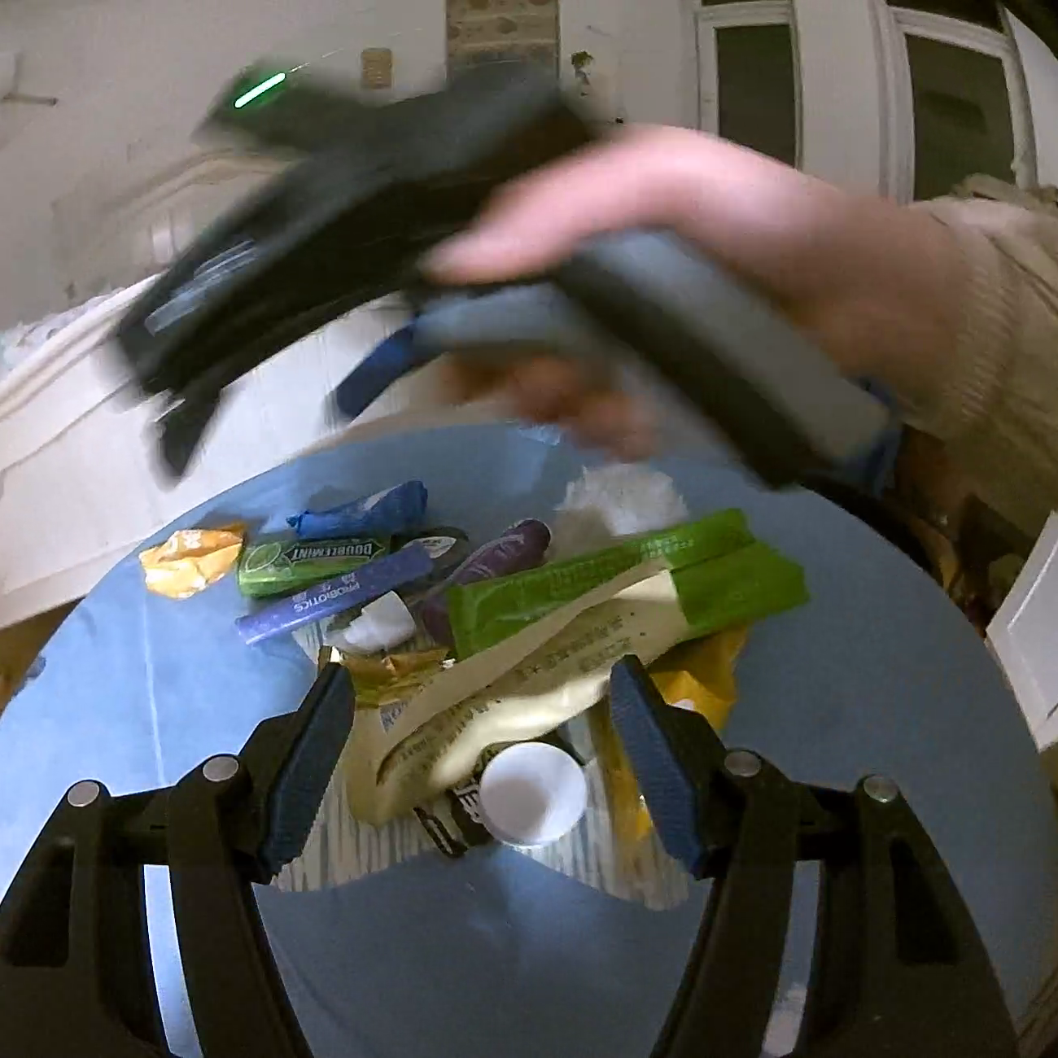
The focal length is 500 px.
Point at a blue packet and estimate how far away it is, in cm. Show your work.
Position in the image: (386, 512)
Edge pixels: (299, 538), (427, 500)
Span in pixels = √((427 - 299)² + (538 - 500)²) = 134 px
Real span ≈ 6.8 cm
Depth = focal length × real span / span in pixels = 500 × 6.8 / 134 = 25.4 cm
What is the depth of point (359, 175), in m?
0.08
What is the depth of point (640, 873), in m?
0.13
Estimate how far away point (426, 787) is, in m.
0.14
